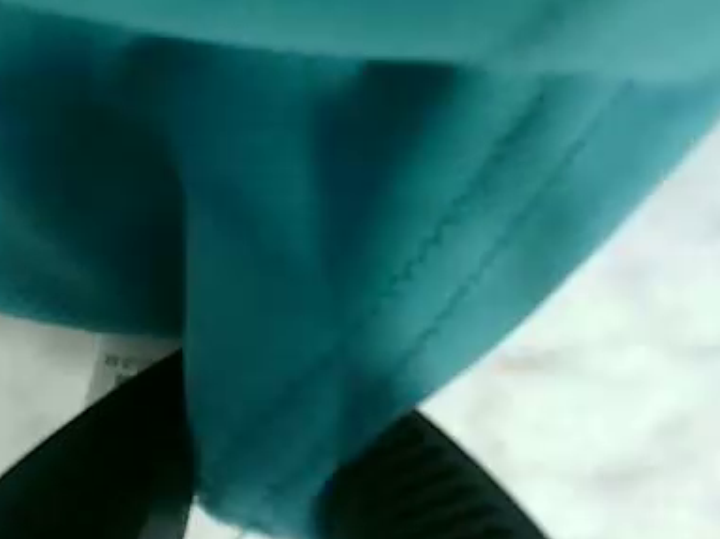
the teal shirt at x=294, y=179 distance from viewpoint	106 millimeters
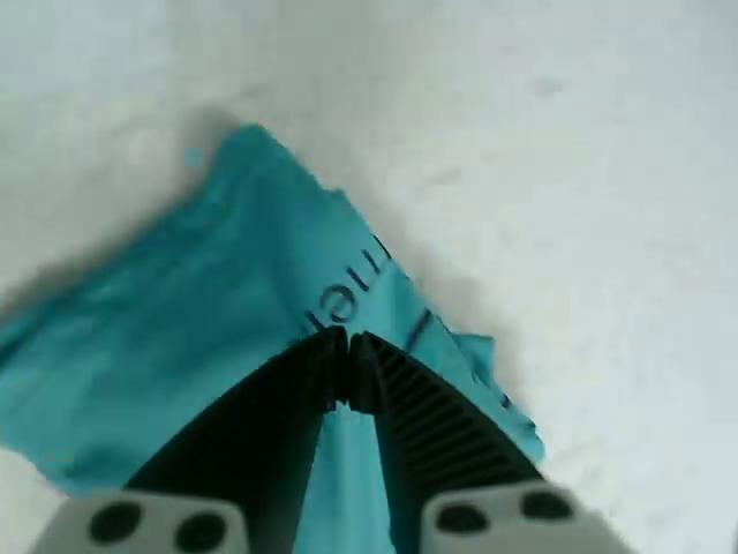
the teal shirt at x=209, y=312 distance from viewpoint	191 millimeters
